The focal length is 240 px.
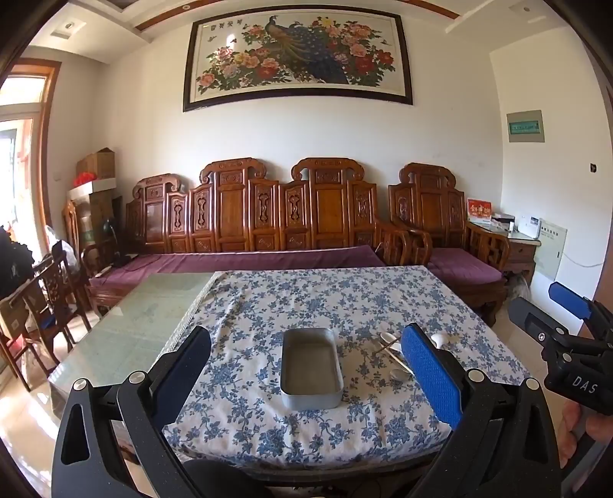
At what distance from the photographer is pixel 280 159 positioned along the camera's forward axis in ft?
5.293

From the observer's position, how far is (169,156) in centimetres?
156.5

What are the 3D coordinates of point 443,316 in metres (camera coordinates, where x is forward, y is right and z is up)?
(0.662, 0.450, -0.183)

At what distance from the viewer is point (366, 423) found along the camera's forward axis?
35.9 cm

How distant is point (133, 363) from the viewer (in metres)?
0.467

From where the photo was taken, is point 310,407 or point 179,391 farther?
point 310,407

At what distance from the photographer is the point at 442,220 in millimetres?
1628

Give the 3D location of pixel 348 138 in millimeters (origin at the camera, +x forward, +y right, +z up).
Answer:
(1554, 315, 904)

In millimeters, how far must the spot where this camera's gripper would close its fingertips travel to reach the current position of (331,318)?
596

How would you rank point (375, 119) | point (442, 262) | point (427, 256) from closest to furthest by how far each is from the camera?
1. point (427, 256)
2. point (442, 262)
3. point (375, 119)

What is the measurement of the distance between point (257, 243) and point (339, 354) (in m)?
1.255

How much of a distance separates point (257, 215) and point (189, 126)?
963 millimetres

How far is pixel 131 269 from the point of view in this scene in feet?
4.403

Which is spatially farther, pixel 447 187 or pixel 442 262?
pixel 447 187

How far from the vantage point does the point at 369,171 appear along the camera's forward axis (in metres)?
1.634

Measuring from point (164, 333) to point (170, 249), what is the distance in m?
1.287

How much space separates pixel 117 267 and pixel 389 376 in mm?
1848

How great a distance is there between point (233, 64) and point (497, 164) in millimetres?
2470

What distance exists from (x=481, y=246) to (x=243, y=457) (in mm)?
1844

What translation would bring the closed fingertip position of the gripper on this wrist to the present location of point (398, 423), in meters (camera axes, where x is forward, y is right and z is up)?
(0.216, 0.177, -0.278)

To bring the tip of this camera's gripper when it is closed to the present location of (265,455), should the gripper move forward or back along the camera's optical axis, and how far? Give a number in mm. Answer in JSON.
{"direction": "forward", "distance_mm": 168}

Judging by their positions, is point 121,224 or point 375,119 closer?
point 375,119

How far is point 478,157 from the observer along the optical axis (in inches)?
60.28

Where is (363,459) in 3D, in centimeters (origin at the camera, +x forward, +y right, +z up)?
(30.2, 10.3, -35.9)

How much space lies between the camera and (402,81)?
1346 millimetres

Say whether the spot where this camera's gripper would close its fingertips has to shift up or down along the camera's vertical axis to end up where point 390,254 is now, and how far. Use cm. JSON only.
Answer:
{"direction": "up", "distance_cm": 6.8}

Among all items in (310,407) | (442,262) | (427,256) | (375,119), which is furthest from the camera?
(375,119)
